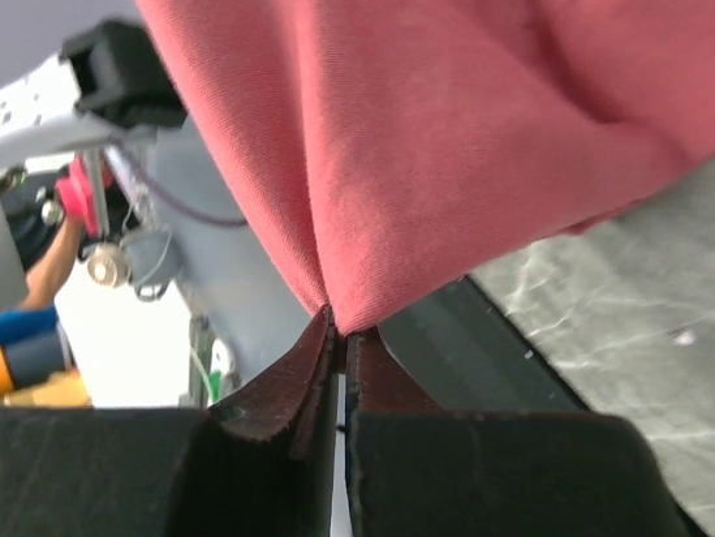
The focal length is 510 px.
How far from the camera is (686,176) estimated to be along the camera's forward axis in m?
0.21

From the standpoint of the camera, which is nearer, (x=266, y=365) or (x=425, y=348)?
(x=425, y=348)

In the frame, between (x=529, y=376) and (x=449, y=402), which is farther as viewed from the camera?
(x=449, y=402)

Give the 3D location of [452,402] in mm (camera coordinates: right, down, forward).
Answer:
(71, 99, 383)

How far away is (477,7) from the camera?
23.5cm

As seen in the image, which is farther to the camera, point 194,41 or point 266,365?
point 266,365

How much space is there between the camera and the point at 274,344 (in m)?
0.66

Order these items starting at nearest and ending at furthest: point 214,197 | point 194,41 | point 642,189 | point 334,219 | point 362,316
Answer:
point 362,316 < point 334,219 < point 194,41 < point 642,189 < point 214,197

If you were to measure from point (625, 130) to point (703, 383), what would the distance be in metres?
0.12

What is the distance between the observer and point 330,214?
0.15 metres

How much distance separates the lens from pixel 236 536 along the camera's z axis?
4.4cm

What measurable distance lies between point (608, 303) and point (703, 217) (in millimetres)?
65

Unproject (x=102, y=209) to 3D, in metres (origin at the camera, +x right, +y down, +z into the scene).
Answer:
(-0.714, -0.166, 1.427)

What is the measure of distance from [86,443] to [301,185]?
13.9 cm

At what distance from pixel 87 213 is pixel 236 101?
145.1 cm

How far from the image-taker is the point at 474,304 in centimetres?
34.0

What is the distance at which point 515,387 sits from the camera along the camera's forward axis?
1.083 ft

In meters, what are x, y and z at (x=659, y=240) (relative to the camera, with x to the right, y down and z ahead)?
(0.138, -0.013, 0.231)

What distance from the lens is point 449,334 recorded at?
1.201 ft

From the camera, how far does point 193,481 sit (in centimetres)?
3.4

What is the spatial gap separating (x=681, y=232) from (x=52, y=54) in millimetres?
773

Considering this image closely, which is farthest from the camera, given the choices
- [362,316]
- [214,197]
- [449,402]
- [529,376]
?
[214,197]

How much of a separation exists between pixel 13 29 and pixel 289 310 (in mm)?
505
